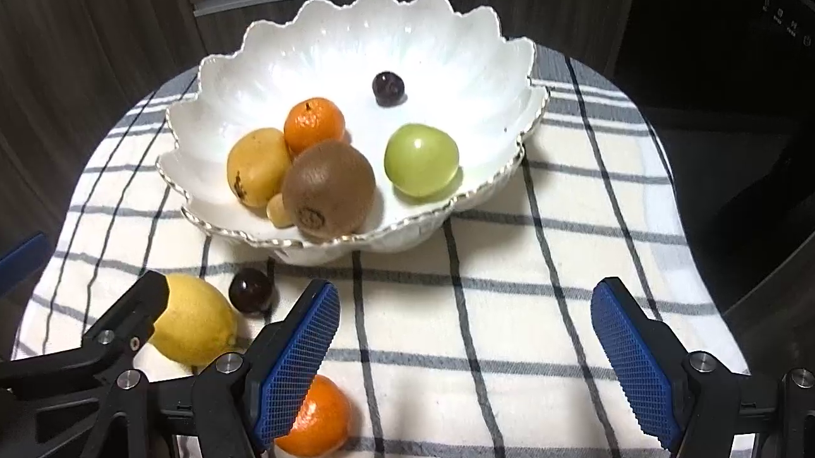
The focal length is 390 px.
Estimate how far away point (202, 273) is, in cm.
22.5
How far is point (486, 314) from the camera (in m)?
0.218
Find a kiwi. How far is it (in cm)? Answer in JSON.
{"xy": [330, 182], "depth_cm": 20.9}
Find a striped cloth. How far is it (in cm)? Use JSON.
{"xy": [498, 442], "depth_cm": 16.7}
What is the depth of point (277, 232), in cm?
23.0
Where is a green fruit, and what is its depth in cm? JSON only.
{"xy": [421, 156], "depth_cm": 23.6}
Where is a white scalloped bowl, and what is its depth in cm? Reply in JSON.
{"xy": [464, 74], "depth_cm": 32.8}
